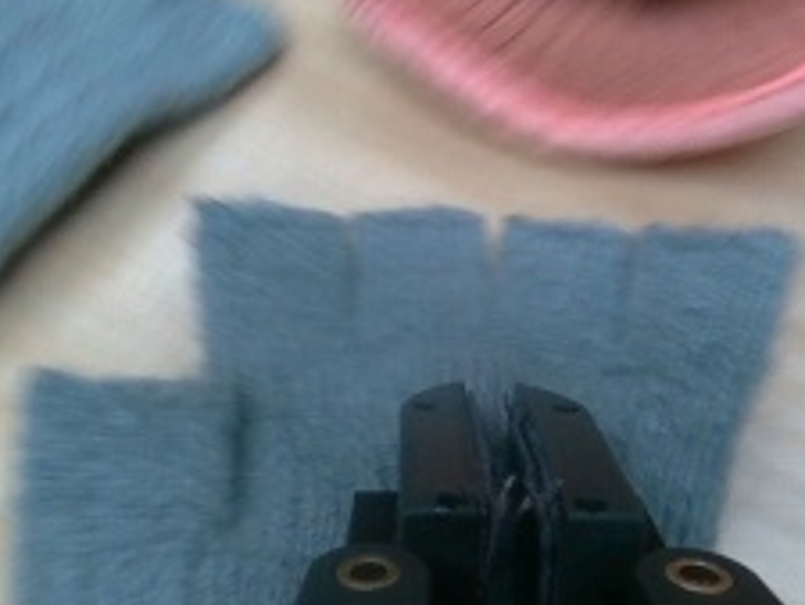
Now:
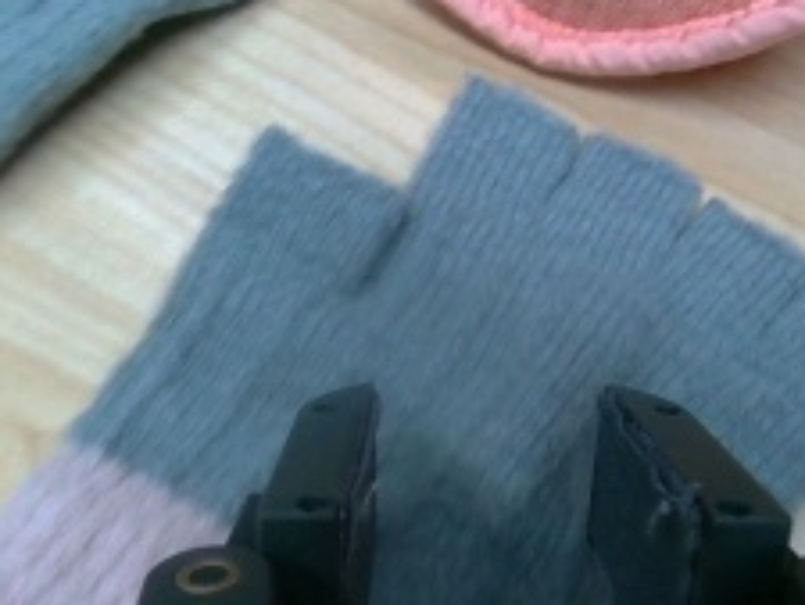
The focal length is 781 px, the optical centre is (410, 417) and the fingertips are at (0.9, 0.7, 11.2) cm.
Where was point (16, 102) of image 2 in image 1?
out of view
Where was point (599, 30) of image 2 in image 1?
[618, 108]
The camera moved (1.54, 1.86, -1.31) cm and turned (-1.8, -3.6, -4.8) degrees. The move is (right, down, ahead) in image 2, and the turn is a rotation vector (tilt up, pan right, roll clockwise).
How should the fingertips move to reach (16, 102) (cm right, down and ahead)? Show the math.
Same point in image 1: out of view, so can't triangulate
Depth by eye ≈ 14.3 cm
Right of the camera = (x − centre x) × depth ÷ focal length = (16 − 410) × 14.3 ÷ 781 = -7.2 cm
Down from the camera = (y − centre y) × depth ÷ focal length = (102 − 417) × 14.3 ÷ 781 = -5.8 cm
Offset = (right, down, depth) − fingertips = (-7.2, -5.8, 14.3) − (0.9, 0.7, 11.2) = (-8.1, -6.5, 3.1) cm
Between the fingers? no
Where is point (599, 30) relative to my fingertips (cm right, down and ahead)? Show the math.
Same point in image 1: (618, 108)
Lens distortion: small
Without the rotation = (618, 108) rotated by (1.8, 3.6, 4.8) degrees = (702, 94)
Disparity in x = 702 − 599 = 103 px
Pixels from centre = 702 − 410 = 292 px
Depth = (focal length × move right − pixels from centre × move ahead) ÷ disparity = (781 × 1.54 − 292 × (-1.31)) ÷ 103 = (1202.74 − (-382.52)) ÷ 103 = 1585.26 ÷ 103 = 15.4 cm
Right of the camera = (x − centre x) × depth ÷ focal length = (599 − 410) × 15.4 ÷ 781 = 3.7 cm
Down from the camera = (y − centre y) × depth ÷ focal length = (30 − 417) × 15.4 ÷ 781 = -7.6 cm
Offset = (right, down, depth) − fingertips = (3.7, -7.6, 15.4) − (0.9, 0.7, 11.2) = (2.8, -8.3, 4.2) cm
Between the fingers? no
